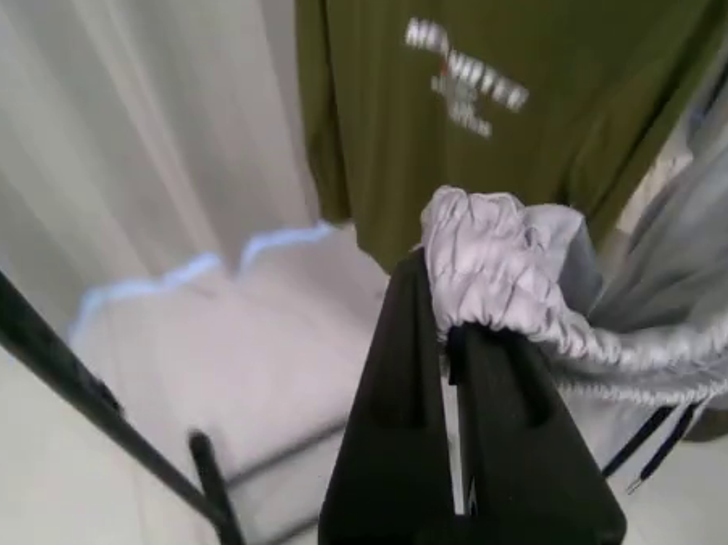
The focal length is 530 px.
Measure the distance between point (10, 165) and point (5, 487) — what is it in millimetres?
628

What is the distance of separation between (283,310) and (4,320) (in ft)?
2.781

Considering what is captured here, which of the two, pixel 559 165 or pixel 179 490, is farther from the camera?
pixel 179 490

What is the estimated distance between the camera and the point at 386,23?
0.503 m

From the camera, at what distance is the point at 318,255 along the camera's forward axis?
54.87 inches

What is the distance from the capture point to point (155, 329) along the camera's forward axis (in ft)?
4.186

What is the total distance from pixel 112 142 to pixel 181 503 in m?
0.716

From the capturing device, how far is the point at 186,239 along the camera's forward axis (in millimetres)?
1319

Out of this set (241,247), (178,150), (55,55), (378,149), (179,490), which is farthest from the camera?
(241,247)

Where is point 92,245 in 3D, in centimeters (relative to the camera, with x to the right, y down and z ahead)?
(-61.8, -6.0, 123.2)

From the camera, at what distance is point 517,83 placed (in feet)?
1.595

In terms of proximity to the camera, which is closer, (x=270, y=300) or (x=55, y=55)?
(x=55, y=55)

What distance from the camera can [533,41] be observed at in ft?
1.489

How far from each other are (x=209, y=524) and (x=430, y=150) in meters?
0.804

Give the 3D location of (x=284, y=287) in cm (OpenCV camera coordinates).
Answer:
(-19.6, 4.0, 132.8)

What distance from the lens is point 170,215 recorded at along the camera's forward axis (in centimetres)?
125.2

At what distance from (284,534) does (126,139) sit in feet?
2.698

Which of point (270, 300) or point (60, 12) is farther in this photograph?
point (270, 300)

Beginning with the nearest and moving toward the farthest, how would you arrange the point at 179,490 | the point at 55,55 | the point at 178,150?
the point at 179,490 → the point at 55,55 → the point at 178,150

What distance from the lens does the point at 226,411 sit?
1.123 meters

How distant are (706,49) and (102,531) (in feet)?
3.796

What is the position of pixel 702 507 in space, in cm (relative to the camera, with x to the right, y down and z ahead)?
(62.3, 43.2, 92.0)

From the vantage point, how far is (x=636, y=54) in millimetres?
415
